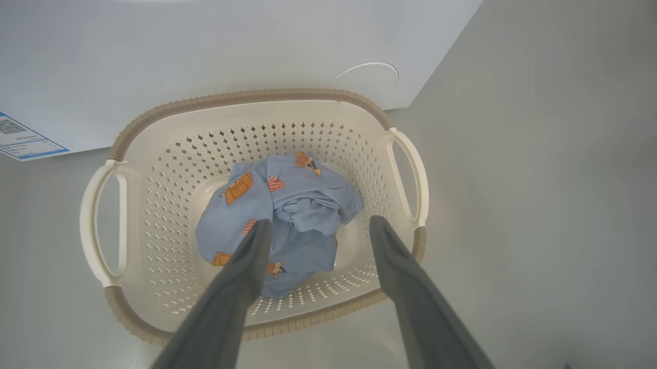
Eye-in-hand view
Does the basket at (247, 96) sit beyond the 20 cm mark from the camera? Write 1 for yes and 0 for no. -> 1
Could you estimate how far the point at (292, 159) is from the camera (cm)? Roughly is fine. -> 28 cm.
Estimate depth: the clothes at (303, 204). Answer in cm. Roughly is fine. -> 25 cm.
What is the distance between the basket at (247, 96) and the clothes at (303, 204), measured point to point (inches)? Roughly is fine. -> 5 in.
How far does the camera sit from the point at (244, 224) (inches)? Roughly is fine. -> 10 in.
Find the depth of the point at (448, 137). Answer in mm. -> 435 mm.
